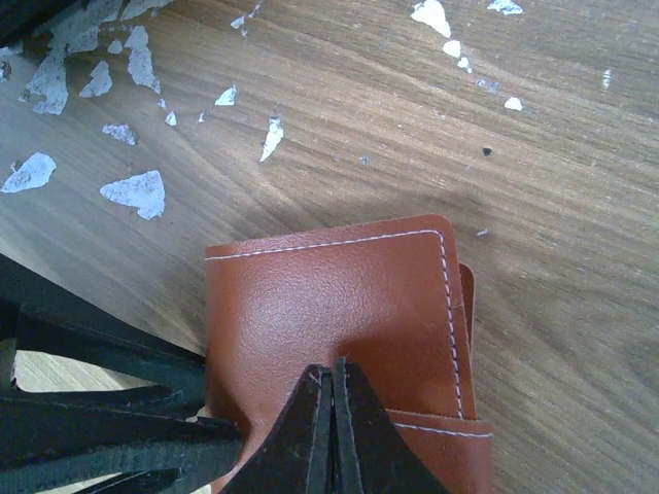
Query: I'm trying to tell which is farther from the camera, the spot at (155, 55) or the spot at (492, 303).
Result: The spot at (155, 55).
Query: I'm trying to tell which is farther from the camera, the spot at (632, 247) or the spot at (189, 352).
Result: The spot at (189, 352).
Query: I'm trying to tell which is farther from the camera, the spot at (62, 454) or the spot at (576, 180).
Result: The spot at (576, 180).
